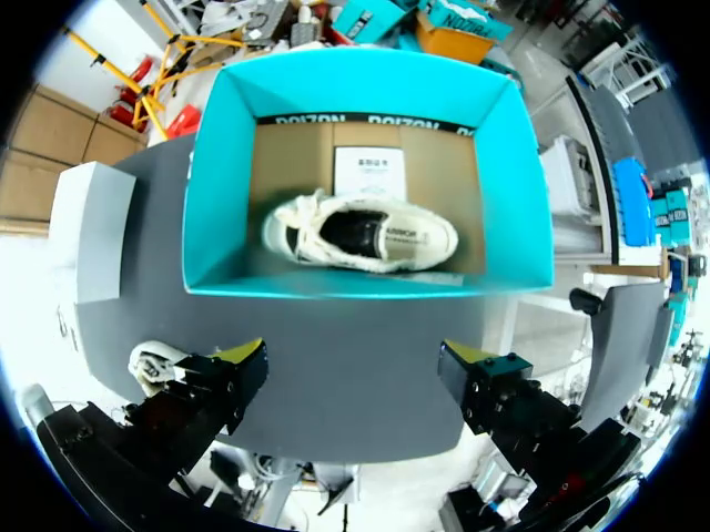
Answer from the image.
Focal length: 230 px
What's the distance to the point at (265, 394) from the camera position? Roughly 13.7 inches
the depth at the point at (460, 357)? Roughly 3.4 inches
closest to cam between the point at (173, 287) and the point at (529, 140)? The point at (529, 140)
Please tell me the depth of the point at (212, 343) as seen from the camera. Roughly 13.7 inches
Please report the distance between the lens and the point at (544, 348). Roughly 14.2 inches
Give me the range from the camera to the point at (343, 185). Roughly 13.6 inches
Report the point-to-point distance between the point at (265, 394) and the point at (529, 140). Roughly 22.1 inches
